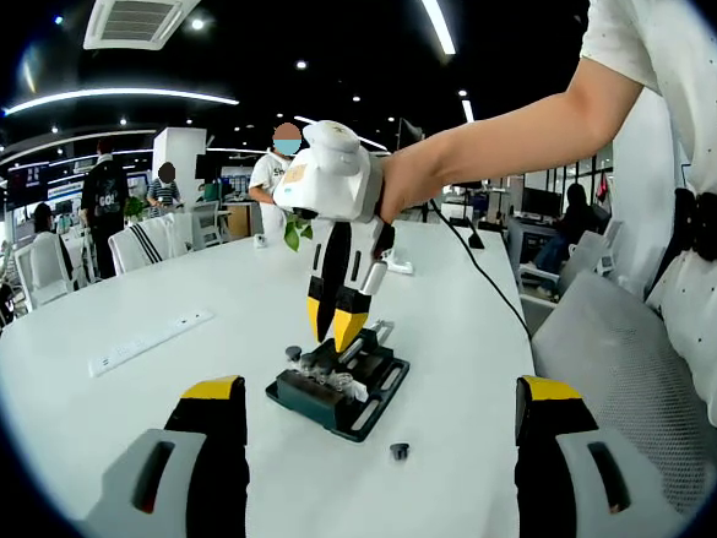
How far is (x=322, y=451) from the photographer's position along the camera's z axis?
21.2 cm

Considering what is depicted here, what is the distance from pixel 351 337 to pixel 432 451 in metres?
0.15

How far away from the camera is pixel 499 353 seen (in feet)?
1.23

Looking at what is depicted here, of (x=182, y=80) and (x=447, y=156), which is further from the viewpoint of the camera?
(x=182, y=80)

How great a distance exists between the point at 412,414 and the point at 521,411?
227 mm

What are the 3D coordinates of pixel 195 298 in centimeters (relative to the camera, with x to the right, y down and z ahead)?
(-40.5, 7.5, 54.1)

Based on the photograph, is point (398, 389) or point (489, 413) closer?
point (489, 413)

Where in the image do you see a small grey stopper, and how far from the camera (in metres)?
(397, 449), 0.207 metres

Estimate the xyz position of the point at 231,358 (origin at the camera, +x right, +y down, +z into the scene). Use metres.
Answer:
(-0.200, 0.141, 0.349)

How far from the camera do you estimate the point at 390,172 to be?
19.7cm

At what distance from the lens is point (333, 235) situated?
0.23 meters

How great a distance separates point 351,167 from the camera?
0.16 meters

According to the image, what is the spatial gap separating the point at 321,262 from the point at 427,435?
0.22m

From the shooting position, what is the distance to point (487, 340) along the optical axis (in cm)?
42.0

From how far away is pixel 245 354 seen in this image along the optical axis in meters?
0.36

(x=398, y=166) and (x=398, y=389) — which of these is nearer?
(x=398, y=166)

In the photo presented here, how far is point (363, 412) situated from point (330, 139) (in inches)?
10.66

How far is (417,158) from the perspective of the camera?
19.1cm
